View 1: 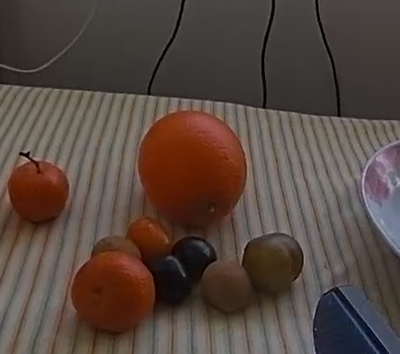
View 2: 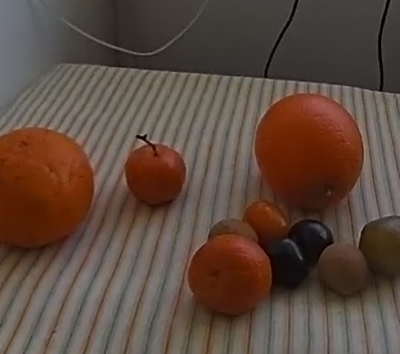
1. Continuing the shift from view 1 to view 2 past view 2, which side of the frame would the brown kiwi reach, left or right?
right
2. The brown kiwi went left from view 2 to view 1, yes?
yes
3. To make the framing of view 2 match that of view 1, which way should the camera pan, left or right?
right
